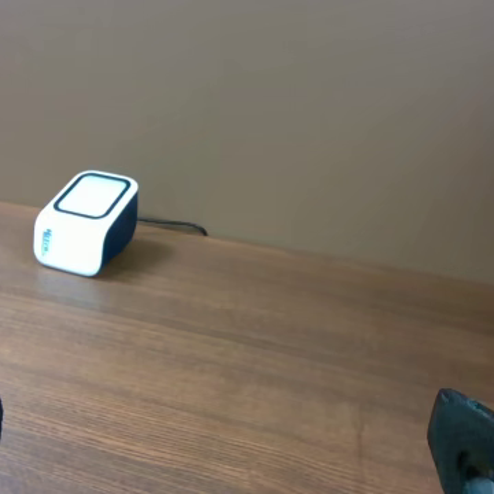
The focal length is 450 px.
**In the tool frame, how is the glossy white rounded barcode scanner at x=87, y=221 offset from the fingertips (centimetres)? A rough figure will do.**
15 centimetres to the left; 11 centimetres down; 39 centimetres forward

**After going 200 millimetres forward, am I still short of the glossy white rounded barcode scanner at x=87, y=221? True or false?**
True

